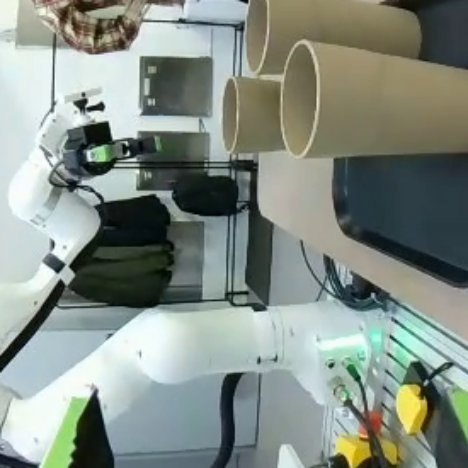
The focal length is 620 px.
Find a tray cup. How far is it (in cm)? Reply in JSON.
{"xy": [349, 101], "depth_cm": 40.4}
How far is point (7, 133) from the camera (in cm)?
409.8
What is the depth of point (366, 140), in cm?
43.1
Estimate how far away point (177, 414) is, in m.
4.387
